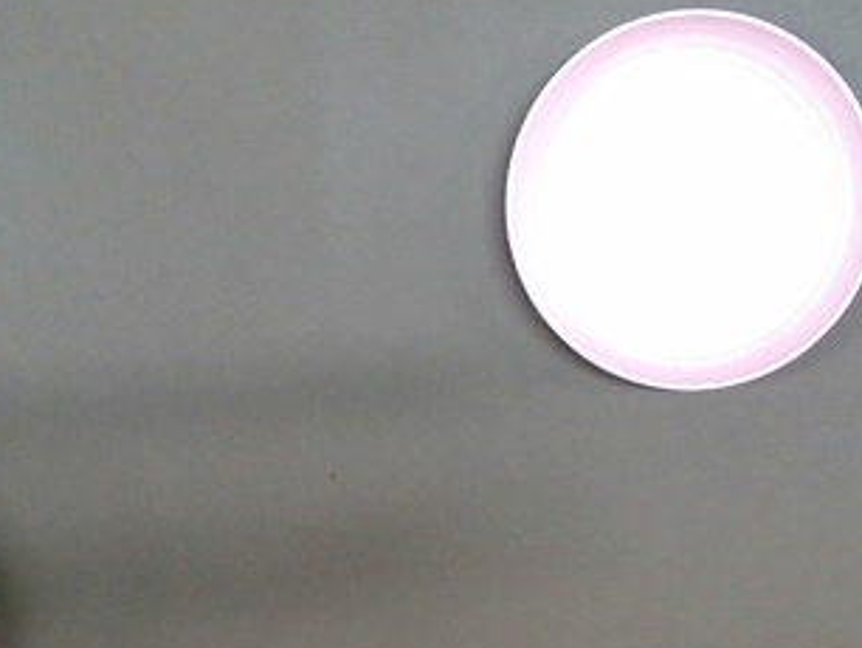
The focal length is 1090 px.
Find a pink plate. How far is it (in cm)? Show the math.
Pixel: (694, 162)
Opposite edges: (694, 9), (694, 387)
Span in the image = 387 − 9 = 378 px
Physical span ≈ 19.7 cm
Depth = focal length × physical span ÷ span in the image = 1090 × 19.7 ÷ 378 = 56.8 cm
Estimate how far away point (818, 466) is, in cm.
61.2
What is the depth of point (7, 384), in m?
0.614
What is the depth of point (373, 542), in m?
0.624
